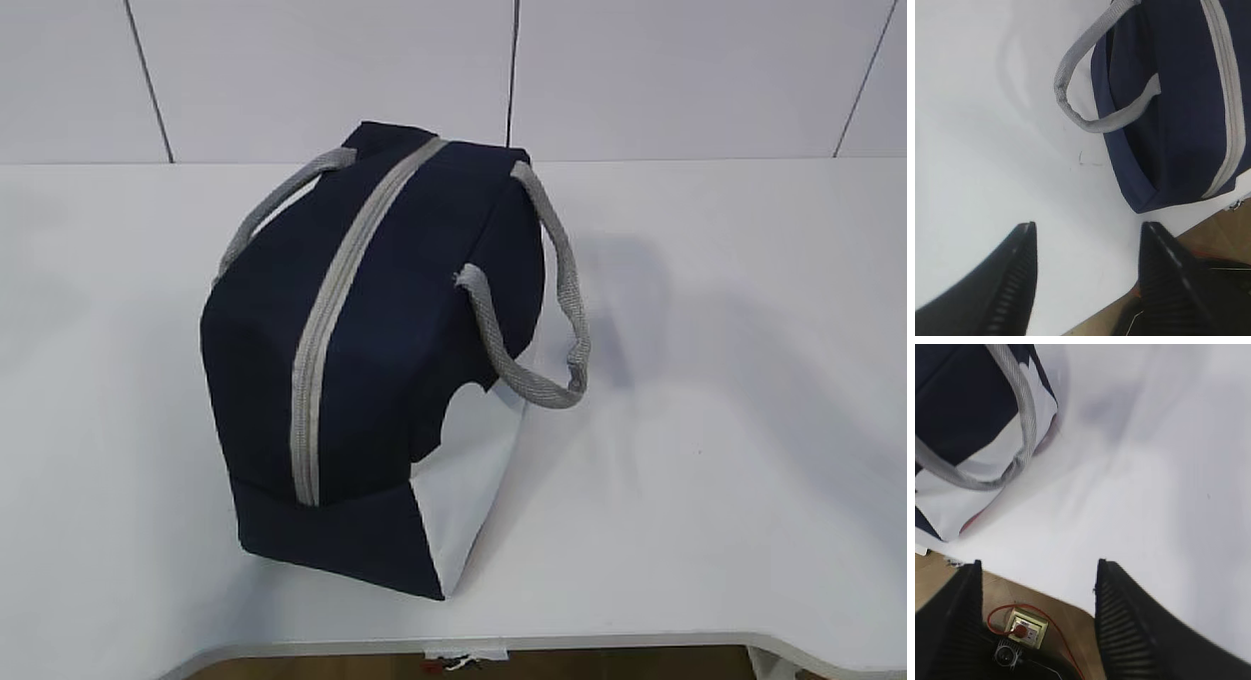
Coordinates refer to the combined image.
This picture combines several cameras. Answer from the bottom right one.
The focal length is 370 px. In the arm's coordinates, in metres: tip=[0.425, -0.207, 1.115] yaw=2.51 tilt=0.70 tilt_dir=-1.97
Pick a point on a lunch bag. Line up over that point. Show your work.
Lunch bag: at (940, 411)
Where the gripper would land: (1085, 599)
Gap right in the image: about -0.102 m
Gap up in the image: about 0.148 m
Image right, in the arm's axes = (cos(yaw), sin(yaw)) = (cos(2.51), sin(2.51)) = (-0.807, 0.590)
Image up, in the arm's axes = (-sin(yaw), cos(yaw)) = (-0.590, -0.807)
Move = gap right * image right + gap up * image up = -0.102 * (-0.807, 0.590) + 0.148 * (-0.590, -0.807) = (-0.005, -0.180) m
New position = tip + move = (0.425, -0.207) + (-0.005, -0.180) = (0.420, -0.387) m
Length of the move = sqrt((-0.005)^2 + (-0.180)^2) = 0.180 m
Already lined up (within 0.02 m)? 0.180 >= 0.02, so no
